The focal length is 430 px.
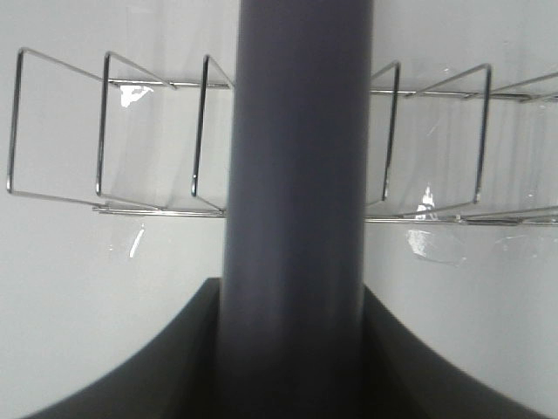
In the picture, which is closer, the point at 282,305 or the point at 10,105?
the point at 282,305

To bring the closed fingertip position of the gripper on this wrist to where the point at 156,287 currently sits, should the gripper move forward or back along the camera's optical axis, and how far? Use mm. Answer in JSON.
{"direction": "forward", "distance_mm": 156}

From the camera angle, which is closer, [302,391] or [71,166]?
[302,391]

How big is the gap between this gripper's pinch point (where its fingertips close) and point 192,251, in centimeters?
16.6

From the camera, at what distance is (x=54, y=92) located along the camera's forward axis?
0.278 m

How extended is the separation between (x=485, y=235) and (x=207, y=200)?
6.97 inches

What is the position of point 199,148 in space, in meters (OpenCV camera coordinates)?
(-0.051, -0.029, 0.278)

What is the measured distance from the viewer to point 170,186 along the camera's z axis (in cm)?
27.8

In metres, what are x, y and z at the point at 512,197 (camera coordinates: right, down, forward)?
(0.147, 0.002, 0.278)

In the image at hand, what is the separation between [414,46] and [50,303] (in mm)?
280

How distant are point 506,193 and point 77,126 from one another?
0.274 metres

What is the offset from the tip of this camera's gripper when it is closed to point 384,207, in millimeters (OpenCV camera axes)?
(67, -23, 157)

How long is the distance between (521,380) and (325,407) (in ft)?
0.842

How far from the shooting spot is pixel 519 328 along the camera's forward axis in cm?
27.6

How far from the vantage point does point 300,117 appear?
8.0cm

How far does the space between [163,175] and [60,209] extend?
0.067 m

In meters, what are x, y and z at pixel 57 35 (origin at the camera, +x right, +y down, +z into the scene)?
(-0.140, -0.100, 0.278)

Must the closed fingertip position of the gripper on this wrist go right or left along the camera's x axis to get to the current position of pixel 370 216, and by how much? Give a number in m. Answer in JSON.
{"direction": "right", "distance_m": 0.058}

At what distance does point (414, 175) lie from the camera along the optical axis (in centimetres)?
27.8

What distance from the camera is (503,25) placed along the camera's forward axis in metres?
0.279

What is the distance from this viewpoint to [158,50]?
11.01 inches

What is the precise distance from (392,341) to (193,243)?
20.8cm

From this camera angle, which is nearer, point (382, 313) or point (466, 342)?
point (382, 313)

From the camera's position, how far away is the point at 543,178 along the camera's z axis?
0.278 metres

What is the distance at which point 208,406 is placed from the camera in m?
0.070
